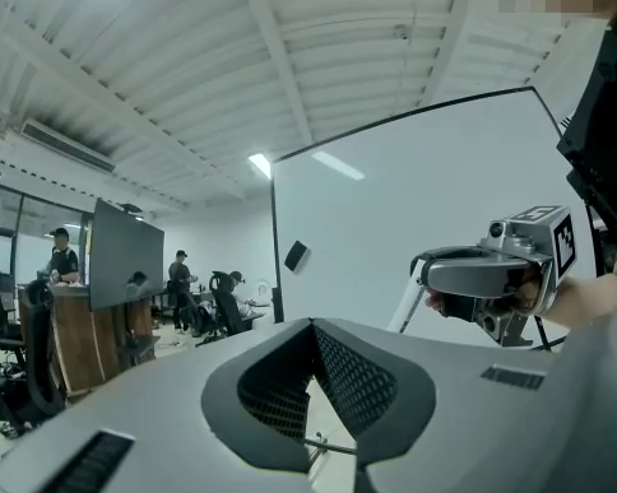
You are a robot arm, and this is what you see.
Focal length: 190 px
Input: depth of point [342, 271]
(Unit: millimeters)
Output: Approx. 676 millimeters.
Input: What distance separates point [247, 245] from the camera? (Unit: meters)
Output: Approx. 3.970 meters.
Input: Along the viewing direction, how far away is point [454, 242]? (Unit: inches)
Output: Approx. 20.0 inches.
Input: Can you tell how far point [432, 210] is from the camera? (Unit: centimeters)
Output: Approx. 53.9 centimeters.
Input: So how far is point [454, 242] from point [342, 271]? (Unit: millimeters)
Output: Approx. 381 millimeters.
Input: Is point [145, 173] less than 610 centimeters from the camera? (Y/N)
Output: Y.
